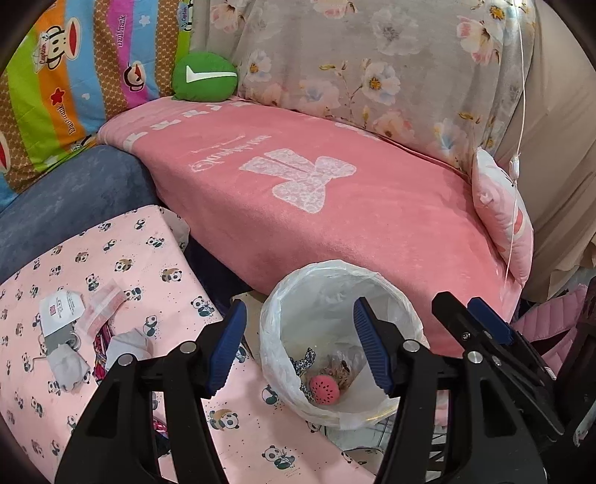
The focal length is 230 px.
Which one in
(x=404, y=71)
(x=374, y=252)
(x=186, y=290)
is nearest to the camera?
(x=186, y=290)

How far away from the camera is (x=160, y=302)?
28.5cm

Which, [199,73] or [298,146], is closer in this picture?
[298,146]

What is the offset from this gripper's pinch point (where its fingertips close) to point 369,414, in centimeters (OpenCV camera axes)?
(8.7, 17.8, 8.3)

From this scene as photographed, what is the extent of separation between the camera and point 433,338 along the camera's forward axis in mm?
380

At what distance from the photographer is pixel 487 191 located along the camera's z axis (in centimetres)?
44.7

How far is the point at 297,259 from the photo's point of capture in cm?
43.3

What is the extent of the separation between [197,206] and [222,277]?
247 millimetres

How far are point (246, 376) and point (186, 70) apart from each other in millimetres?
1267

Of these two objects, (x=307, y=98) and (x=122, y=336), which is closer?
(x=122, y=336)

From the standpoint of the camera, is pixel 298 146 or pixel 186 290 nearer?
pixel 186 290

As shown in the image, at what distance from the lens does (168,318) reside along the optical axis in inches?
10.76

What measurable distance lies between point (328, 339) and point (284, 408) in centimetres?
27.1

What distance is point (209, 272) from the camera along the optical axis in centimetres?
67.6

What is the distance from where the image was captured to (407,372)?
0.225ft

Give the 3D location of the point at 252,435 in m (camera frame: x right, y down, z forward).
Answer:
(-0.053, 0.222, 0.190)

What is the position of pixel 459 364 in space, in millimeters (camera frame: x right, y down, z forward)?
(65, 50, 66)

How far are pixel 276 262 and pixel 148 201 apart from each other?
0.56 m

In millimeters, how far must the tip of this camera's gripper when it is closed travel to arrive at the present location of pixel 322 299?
300

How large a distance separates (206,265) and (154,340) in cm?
43.3

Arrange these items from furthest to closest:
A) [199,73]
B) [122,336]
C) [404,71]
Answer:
1. [199,73]
2. [404,71]
3. [122,336]

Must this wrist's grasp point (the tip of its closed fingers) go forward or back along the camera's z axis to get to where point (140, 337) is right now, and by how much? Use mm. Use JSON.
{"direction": "forward", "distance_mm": 86}

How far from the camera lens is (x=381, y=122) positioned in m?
0.81

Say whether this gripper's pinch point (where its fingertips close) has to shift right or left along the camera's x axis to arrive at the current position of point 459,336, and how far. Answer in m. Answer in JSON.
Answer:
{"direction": "right", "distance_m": 0.093}

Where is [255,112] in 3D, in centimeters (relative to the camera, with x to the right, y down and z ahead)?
(-18.2, -54.1, 84.4)

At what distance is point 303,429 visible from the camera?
0.20 metres

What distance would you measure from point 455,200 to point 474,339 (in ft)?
2.19
